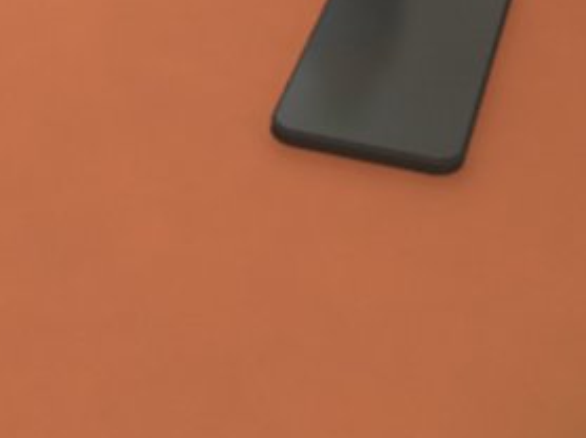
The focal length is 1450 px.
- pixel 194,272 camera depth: 0.509 m
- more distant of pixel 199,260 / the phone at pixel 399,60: the phone at pixel 399,60
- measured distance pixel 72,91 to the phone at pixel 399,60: 0.135 m
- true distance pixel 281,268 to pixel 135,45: 0.153 m
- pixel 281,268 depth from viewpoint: 0.514 m
